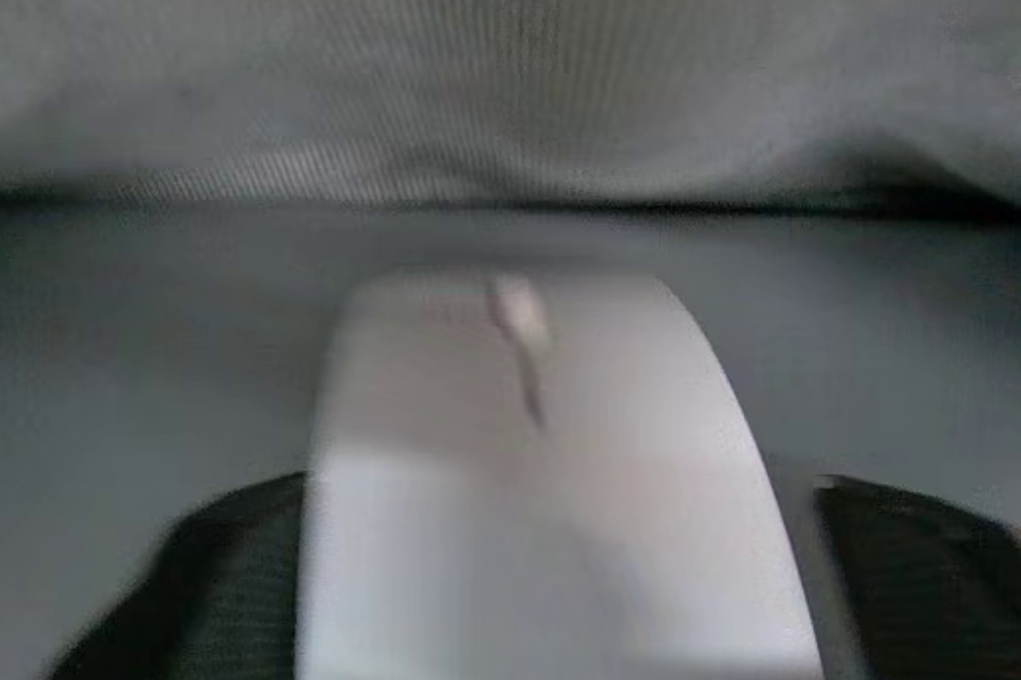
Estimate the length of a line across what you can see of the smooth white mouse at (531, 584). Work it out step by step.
Real size ≈ 5.3 cm
Opposite edges: (305, 584), (800, 584)
Apparent size = 800 - 305 = 495 px
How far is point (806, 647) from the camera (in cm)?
8.0
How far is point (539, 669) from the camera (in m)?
0.075
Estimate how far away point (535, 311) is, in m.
0.106
